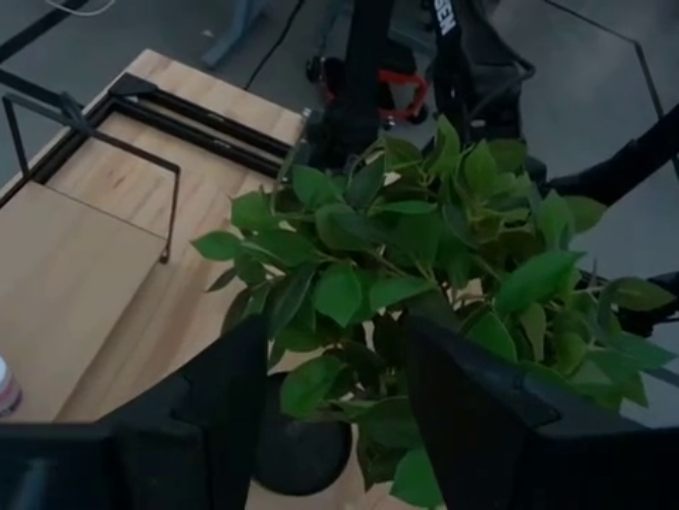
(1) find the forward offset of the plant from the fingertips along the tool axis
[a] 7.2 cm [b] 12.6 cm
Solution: b
